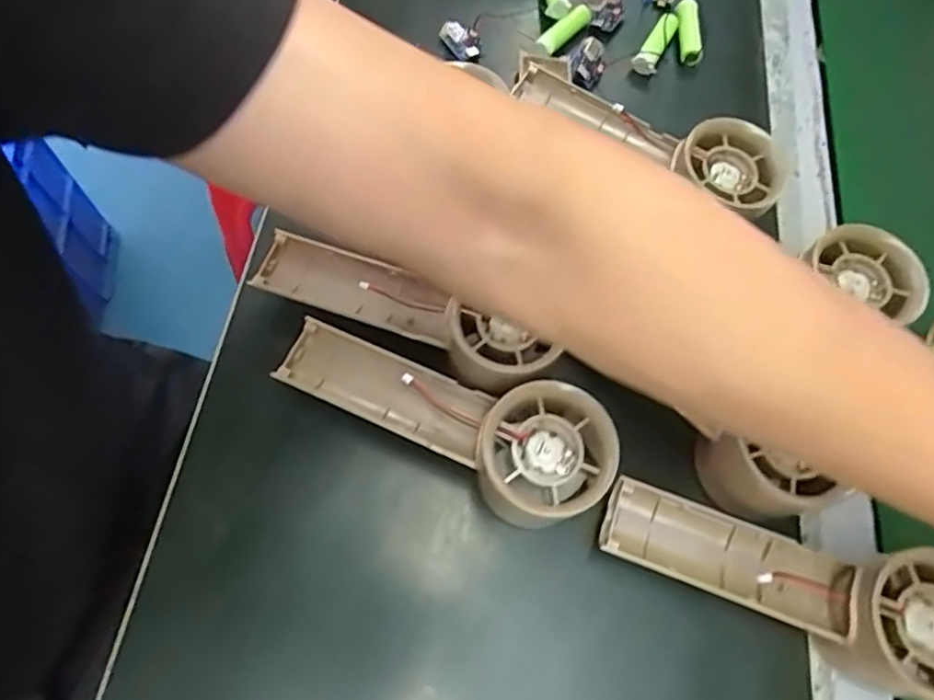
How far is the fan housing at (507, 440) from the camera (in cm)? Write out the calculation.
Edge pixels: (306, 316), (602, 499)
Real size ≈ 15.7 cm
Size in the image = √((602 - 306)² + (499 - 316)²) = 348 px
Focal length ≈ 640 px
Depth = focal length × real size / size in the image = 640 × 15.7 / 348 = 28.9 cm
